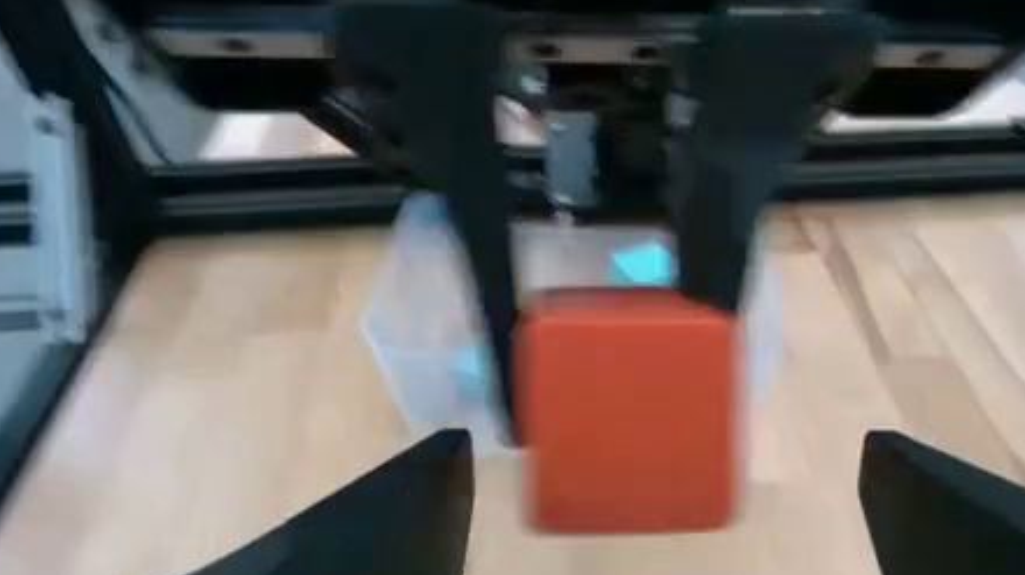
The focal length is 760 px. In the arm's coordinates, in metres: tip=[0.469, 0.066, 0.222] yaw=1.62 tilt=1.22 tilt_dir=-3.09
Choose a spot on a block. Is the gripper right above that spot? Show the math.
Block: at (632, 413)
Where the gripper would land: (666, 477)
Offset right in the picture ≈ -0.005 m
Offset up in the picture ≈ -0.001 m
Picture right, in the arm's axes = (cos(yaw), sin(yaw)) = (cos(1.62), sin(1.62)) = (-0.049, 0.999)
Picture up, in the arm's axes = (-sin(yaw), cos(yaw)) = (-0.999, -0.049)
Move = offset right × picture right + offset up × picture up = -0.005 × (-0.049, 0.999) + (-0.001) × (-0.999, -0.049) = (0.001, -0.005) m
Target = tip + move = (0.469, 0.066) + (0.001, -0.005) = (0.470, 0.061) m
Length of the move = √(0.001² + (-0.005)²) = 0.005 m
Lined up (within 0.02 m)? 0.005 < 0.02, so yes
